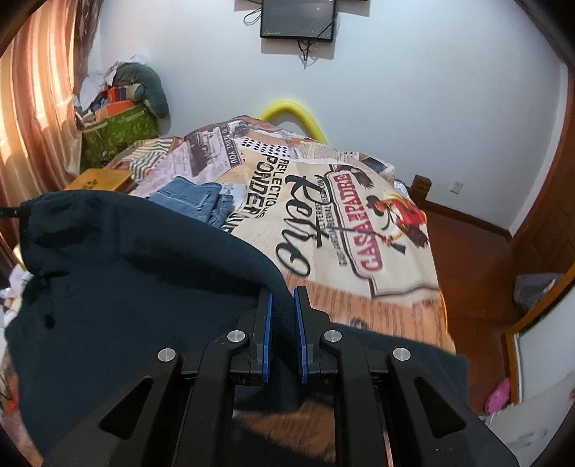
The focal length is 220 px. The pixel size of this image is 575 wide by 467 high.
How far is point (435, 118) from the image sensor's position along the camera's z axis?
1011mm

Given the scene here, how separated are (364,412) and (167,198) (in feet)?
1.56

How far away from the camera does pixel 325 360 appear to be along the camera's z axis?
67mm

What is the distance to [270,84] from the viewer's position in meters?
1.12

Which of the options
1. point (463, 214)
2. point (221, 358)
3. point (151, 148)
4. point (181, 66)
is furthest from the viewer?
point (463, 214)

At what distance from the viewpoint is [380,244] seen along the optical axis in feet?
1.18

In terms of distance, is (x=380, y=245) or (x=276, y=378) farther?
(x=380, y=245)

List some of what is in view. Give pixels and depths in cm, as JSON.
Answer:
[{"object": "printed newspaper-pattern blanket", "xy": [359, 223], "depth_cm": 39.3}]

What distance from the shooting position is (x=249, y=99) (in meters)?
1.21

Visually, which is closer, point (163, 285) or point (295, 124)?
point (163, 285)

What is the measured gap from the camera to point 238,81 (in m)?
1.12

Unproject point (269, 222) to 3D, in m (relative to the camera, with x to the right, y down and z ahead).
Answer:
(-0.032, -0.019, 0.391)

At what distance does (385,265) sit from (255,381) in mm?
317

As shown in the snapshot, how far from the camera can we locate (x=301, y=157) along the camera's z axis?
55.0 cm

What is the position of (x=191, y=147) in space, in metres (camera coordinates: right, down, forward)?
(-0.281, -0.255, 0.579)

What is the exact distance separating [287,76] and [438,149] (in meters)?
1.05

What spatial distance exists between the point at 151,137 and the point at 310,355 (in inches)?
71.41

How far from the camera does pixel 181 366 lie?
0.198ft
